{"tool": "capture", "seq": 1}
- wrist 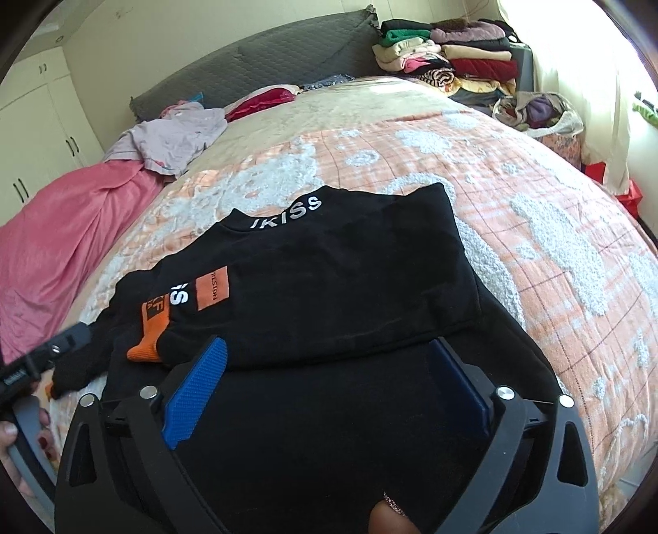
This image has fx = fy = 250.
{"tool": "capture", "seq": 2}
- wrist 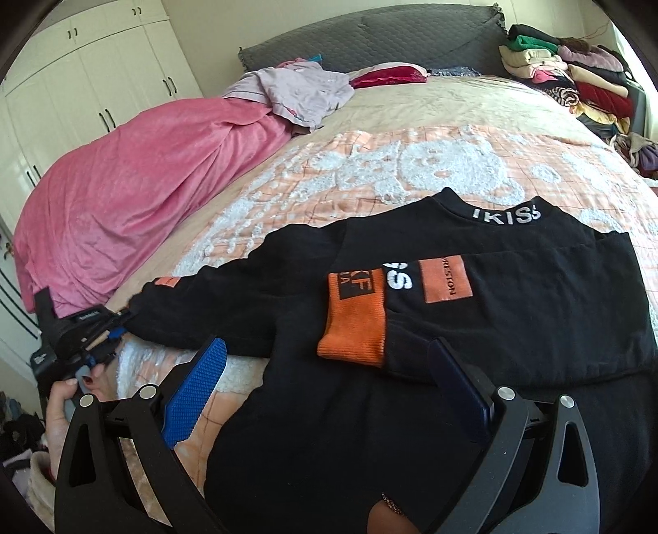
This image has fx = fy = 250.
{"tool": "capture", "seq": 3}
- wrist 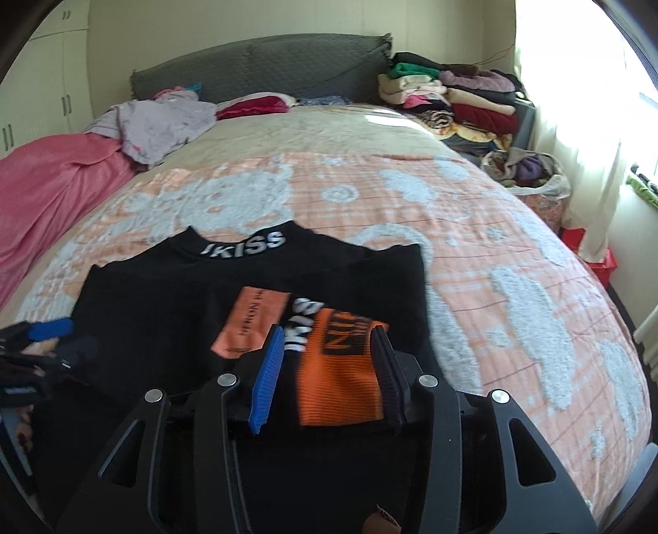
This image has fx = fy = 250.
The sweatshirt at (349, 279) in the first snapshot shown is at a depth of 21.5 cm.
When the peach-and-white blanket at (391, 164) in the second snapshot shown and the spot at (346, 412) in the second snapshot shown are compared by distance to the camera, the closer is the spot at (346, 412) in the second snapshot shown.
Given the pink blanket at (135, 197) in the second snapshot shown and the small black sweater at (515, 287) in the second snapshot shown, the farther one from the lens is the pink blanket.
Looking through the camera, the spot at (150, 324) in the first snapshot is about 22.5 cm away.
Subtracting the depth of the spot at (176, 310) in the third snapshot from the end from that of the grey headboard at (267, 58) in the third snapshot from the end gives 110.3 cm.
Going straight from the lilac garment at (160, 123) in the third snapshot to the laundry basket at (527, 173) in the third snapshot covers 170.0 cm.
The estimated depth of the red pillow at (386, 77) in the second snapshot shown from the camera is 108.0 cm.
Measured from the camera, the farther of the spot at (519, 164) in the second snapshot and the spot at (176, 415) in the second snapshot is the spot at (519, 164) in the second snapshot.
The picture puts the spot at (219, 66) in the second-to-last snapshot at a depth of 171.5 cm.
